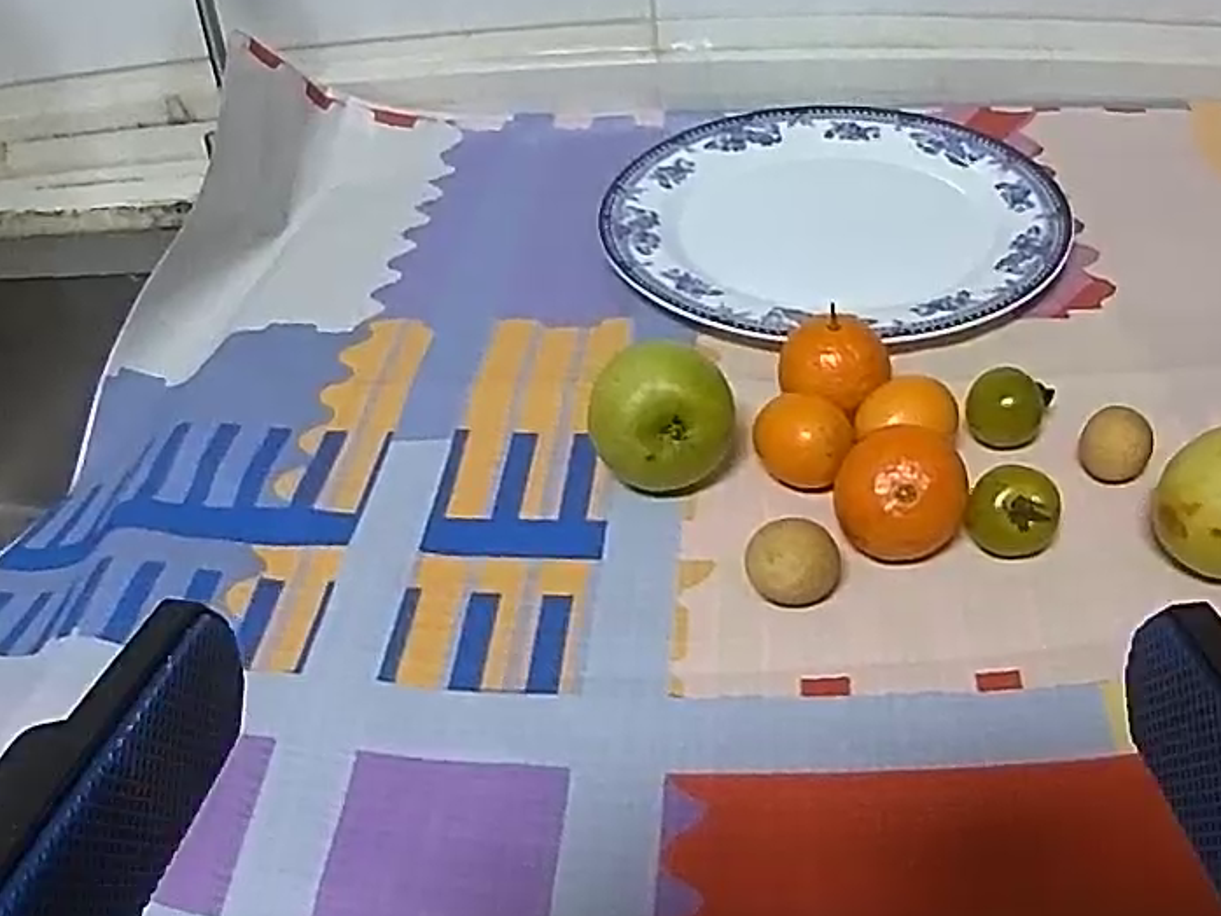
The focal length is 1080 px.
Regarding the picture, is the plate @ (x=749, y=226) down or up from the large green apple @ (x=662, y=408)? up
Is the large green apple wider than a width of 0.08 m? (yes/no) no
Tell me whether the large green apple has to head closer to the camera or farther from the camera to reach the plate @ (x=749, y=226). farther
